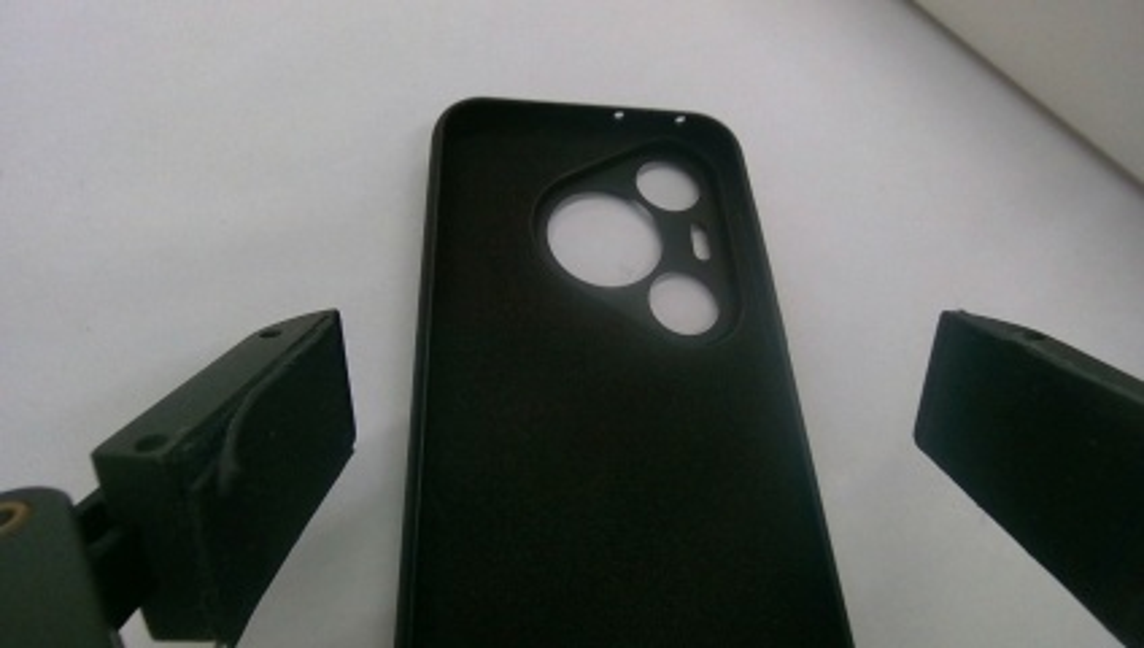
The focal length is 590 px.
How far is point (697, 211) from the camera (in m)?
0.155
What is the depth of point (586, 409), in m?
0.123
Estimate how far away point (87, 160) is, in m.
0.137
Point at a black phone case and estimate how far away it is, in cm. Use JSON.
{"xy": [616, 525], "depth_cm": 11.3}
